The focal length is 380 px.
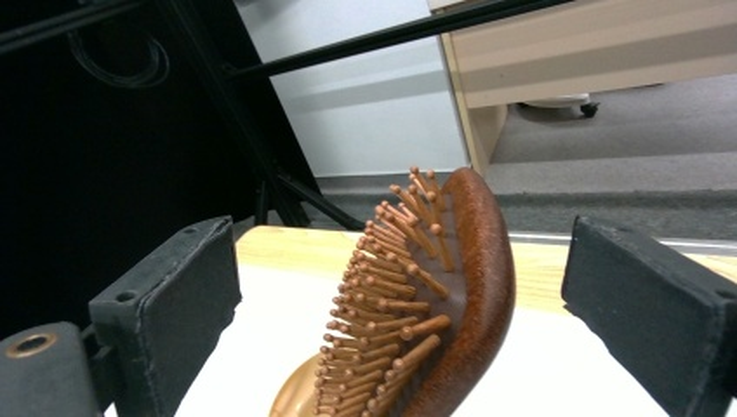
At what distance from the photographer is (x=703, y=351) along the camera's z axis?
0.06m

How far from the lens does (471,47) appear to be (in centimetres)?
120.6

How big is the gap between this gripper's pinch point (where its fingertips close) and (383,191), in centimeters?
159.3

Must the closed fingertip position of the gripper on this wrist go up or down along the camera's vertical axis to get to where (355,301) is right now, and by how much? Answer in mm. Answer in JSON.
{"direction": "down", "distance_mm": 18}

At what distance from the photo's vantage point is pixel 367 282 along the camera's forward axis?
0.322 ft

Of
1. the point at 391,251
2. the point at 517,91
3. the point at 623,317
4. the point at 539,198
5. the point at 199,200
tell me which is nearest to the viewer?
the point at 623,317

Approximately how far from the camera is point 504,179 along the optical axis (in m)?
1.49

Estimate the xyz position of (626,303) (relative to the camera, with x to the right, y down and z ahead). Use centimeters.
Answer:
(5.3, 1.9, 7.6)

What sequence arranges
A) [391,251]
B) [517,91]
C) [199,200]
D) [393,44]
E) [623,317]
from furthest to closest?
[199,200] → [517,91] → [393,44] → [391,251] → [623,317]

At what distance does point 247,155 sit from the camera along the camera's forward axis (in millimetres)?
1463

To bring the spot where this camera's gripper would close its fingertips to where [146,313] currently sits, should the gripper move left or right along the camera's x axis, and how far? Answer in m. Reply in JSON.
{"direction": "left", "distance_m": 0.046}

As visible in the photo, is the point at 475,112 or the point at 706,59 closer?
the point at 706,59

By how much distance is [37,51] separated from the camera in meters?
1.03

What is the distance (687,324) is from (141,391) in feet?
0.31

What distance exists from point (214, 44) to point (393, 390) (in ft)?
4.76

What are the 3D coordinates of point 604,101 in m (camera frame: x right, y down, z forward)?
(1.055, -0.476, 1.672)

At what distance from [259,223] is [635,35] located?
1.36 m

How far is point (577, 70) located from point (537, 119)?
0.65 meters

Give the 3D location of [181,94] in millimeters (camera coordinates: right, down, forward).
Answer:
(-668, -409, 1353)

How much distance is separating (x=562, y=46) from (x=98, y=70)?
139.5 centimetres

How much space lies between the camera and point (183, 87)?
4.451 ft

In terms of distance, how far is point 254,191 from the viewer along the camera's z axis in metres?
1.66

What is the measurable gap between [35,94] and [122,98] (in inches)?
8.67

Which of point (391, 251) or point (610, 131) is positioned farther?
point (610, 131)

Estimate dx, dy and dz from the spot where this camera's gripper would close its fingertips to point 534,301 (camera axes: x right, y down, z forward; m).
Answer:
(0.140, 0.076, 0.222)

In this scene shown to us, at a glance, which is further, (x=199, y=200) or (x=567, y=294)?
(x=199, y=200)

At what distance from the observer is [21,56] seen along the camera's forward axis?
3.305ft
